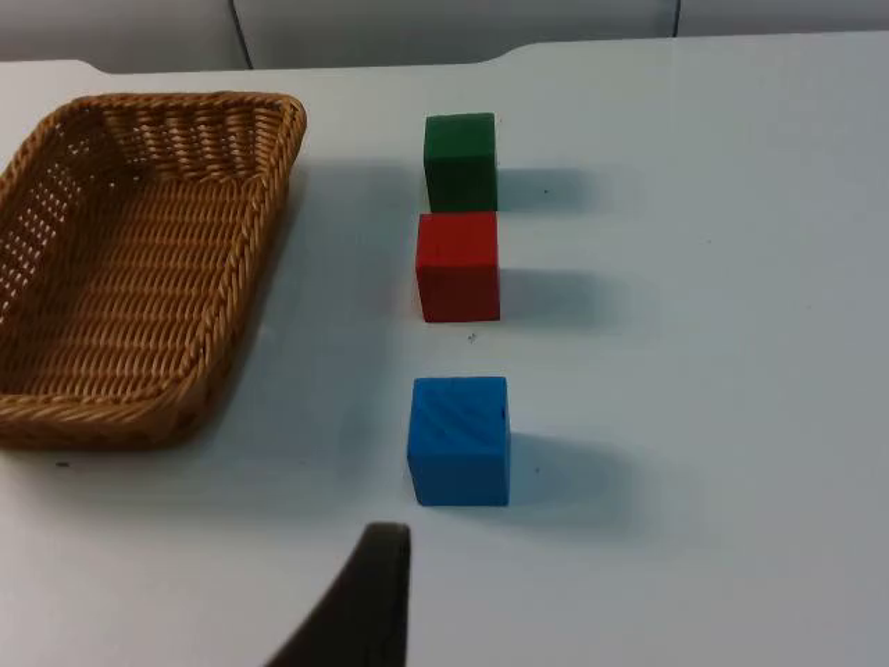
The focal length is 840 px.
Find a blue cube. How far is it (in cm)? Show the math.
Location: (461, 439)
Edges: (459, 378), (459, 506)
Size in the image = 506 - 378 = 128 px
Real size ≈ 6.9 cm
Depth = focal length × real size / size in the image = 840 × 6.9 / 128 = 45.3 cm
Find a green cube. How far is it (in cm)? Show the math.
Location: (461, 163)
Edges: (424, 162), (495, 162)
Size in the image = 495 - 424 = 71 px
Real size ≈ 4.7 cm
Depth = focal length × real size / size in the image = 840 × 4.7 / 71 = 55.6 cm
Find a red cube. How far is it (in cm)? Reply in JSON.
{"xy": [459, 266], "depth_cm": 50.2}
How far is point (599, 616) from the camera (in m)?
0.407
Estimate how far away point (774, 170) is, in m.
0.616
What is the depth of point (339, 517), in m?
0.456
